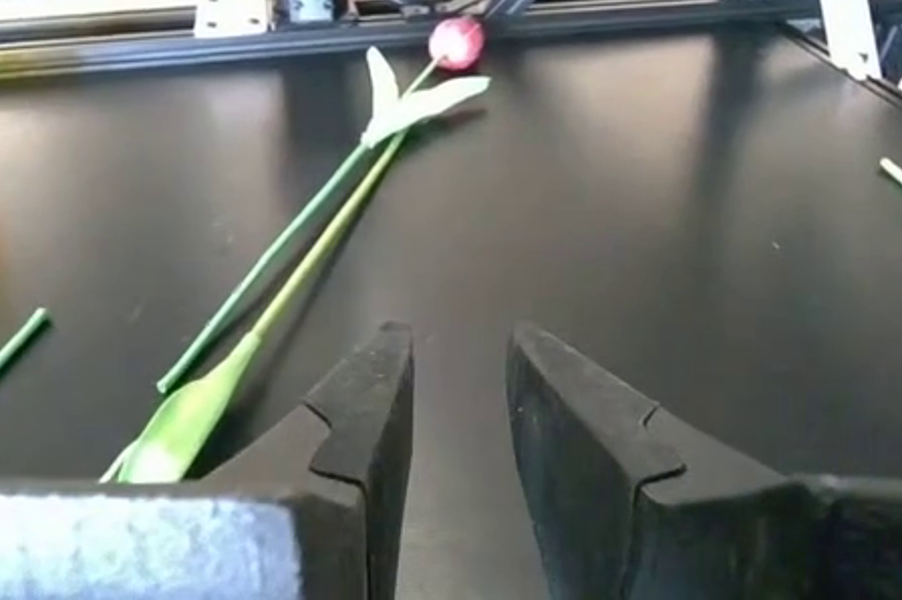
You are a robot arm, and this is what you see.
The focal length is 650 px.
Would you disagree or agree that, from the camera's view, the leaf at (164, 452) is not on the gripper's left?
Disagree.
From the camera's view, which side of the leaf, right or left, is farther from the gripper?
Left.
